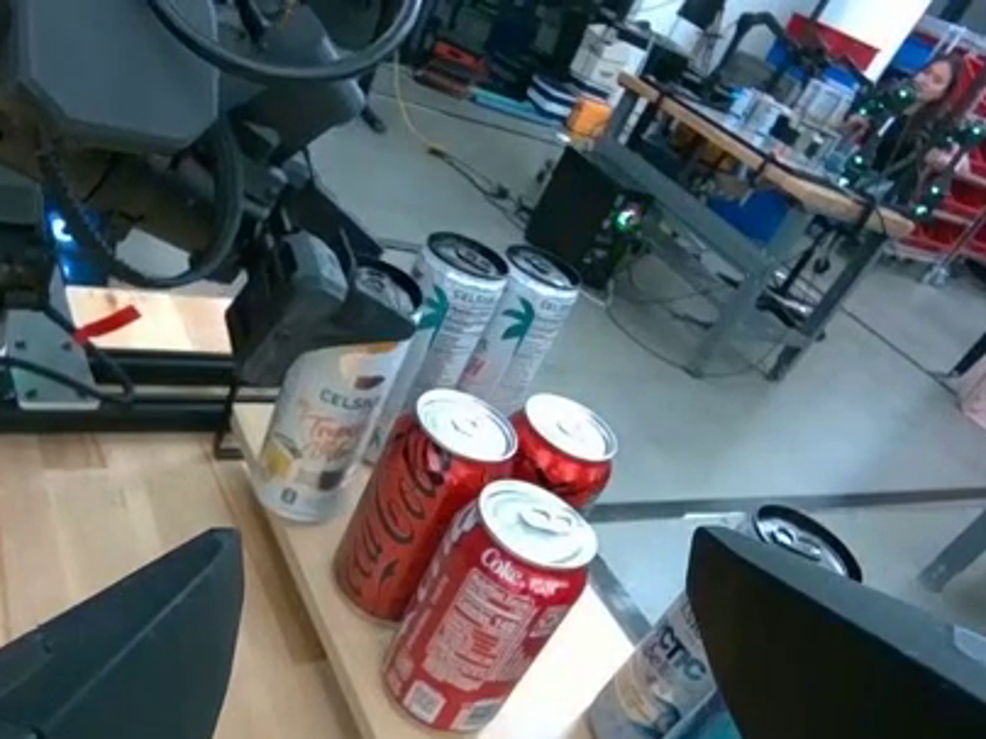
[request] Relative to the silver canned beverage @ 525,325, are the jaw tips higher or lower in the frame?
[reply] lower
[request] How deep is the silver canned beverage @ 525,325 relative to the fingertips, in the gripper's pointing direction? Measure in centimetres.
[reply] ~40.6 centimetres
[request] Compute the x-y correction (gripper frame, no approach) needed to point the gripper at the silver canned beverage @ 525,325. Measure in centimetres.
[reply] 6.3 centimetres right / 6.1 centimetres down
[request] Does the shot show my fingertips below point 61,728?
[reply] no
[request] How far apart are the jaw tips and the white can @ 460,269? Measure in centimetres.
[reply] ~37.6 centimetres
